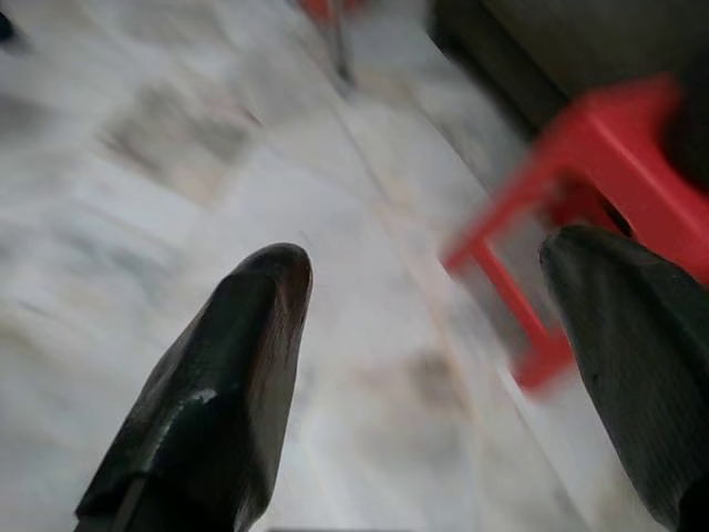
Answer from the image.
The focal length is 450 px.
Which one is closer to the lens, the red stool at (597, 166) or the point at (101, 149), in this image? the red stool at (597, 166)
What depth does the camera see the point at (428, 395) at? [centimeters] 82.2 cm
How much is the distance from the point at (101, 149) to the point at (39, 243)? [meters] 0.240 m
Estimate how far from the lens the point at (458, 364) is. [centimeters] 85.9 cm
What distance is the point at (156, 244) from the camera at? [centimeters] 85.6 cm
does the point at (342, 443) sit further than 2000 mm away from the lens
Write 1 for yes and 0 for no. 0
